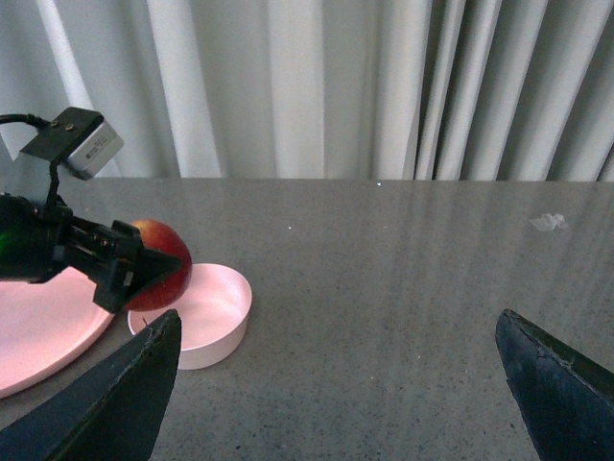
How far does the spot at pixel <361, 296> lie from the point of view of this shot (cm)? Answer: Approximately 44.5 centimetres
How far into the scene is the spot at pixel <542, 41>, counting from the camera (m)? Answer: Approximately 0.569 metres
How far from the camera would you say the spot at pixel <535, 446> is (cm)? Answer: Approximately 8.7 centimetres
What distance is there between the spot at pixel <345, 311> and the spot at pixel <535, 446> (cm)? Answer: Approximately 34.0 centimetres
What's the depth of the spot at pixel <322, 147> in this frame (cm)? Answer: Approximately 66.7 centimetres
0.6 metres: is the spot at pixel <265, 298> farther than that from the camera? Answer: No
